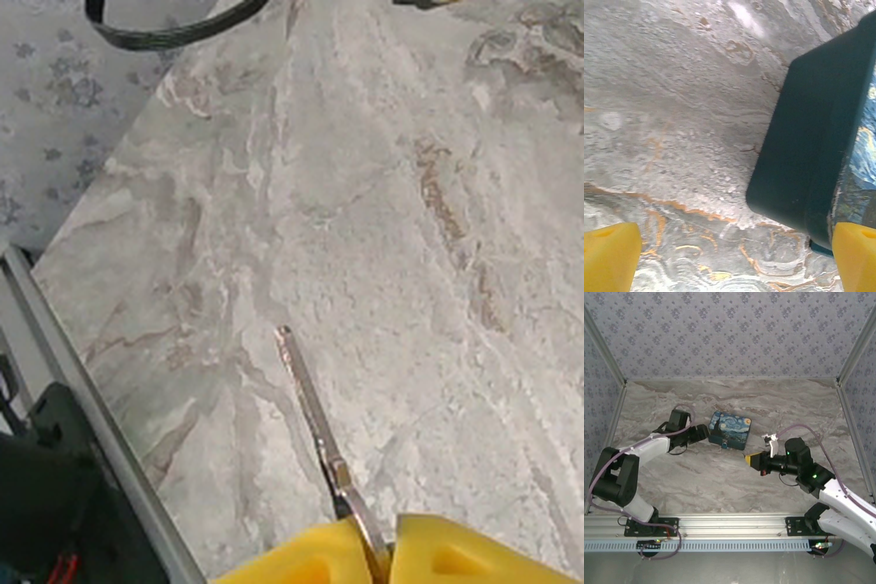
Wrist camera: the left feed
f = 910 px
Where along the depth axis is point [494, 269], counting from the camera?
About 36.7 centimeters from the camera.

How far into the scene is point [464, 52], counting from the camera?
Around 43.8 centimeters.

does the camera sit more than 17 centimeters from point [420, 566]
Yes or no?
no

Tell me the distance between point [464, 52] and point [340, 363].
About 16.5 centimeters, straight-line.

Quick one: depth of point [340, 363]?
Close to 40.9 centimeters.

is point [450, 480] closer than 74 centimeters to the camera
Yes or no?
yes

